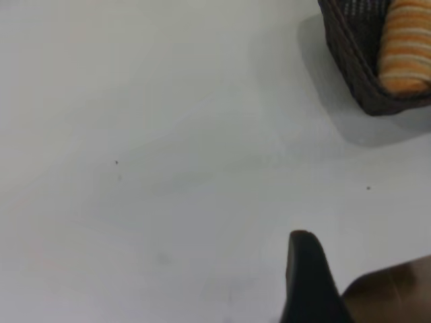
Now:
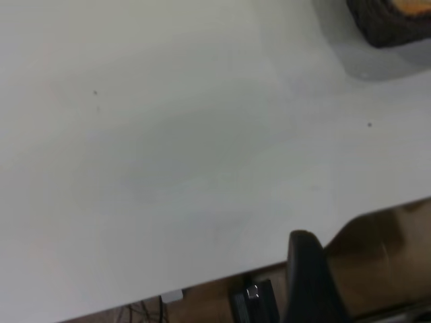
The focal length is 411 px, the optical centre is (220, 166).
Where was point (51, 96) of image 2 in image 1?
[75, 167]
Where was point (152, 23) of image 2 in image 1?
[166, 98]
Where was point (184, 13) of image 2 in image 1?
[195, 87]
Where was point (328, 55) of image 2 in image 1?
[327, 123]
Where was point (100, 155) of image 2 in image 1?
[120, 221]
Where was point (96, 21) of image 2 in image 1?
[116, 96]
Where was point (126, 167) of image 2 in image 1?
[144, 232]
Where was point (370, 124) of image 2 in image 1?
[368, 187]
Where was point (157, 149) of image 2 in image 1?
[173, 214]
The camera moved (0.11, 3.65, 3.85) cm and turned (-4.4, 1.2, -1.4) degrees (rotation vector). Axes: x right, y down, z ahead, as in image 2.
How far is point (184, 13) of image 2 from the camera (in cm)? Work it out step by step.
Same point in image 1: (195, 87)
Lens distortion: small
Corrected for the turn = (195, 87) rotated by (4.4, -1.2, 1.4) degrees = (188, 53)
Parallax in y = 53 - 13 = 40 px
Pixels from centre = 53 - 166 = -113 px
Depth = (focal length * move down - pixels from centre * move ahead) / parallax = (411 * 3.65 - (-113) * 3.85) / 40 = (1500.15 - (-435.05)) / 40 = 1935.2 / 40 = 48.4 cm
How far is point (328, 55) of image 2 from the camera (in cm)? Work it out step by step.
Same point in image 1: (327, 123)
Lens distortion: small
Corrected for the turn = (327, 123) rotated by (4.4, -1.2, 1.4) degrees = (320, 94)
Parallax in y = 94 - 55 = 39 px
Pixels from centre = 94 - 166 = -72 px
Depth = (focal length * move down - pixels from centre * move ahead) / parallax = (411 * 3.65 - (-72) * 3.85) / 39 = (1500.15 - (-277.2)) / 39 = 1777.35 / 39 = 45.6 cm
